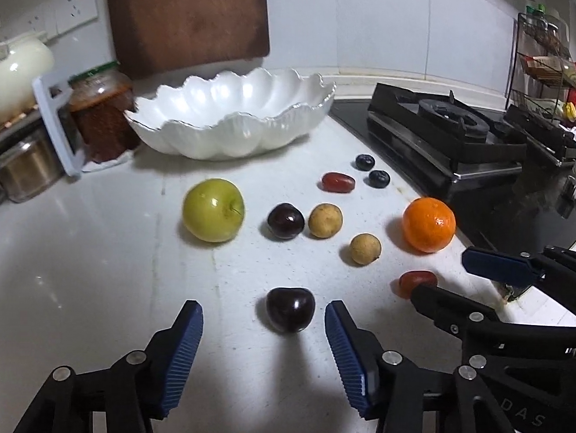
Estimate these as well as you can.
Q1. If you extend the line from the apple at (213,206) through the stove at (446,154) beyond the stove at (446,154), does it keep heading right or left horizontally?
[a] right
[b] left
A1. a

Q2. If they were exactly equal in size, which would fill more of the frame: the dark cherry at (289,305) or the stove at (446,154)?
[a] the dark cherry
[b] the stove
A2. a

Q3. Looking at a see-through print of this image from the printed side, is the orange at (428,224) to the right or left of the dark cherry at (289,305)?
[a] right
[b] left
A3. a

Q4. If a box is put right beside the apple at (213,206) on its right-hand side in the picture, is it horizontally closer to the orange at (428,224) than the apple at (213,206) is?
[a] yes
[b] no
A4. a

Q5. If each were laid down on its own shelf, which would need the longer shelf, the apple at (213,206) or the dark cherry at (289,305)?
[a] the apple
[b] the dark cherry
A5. a

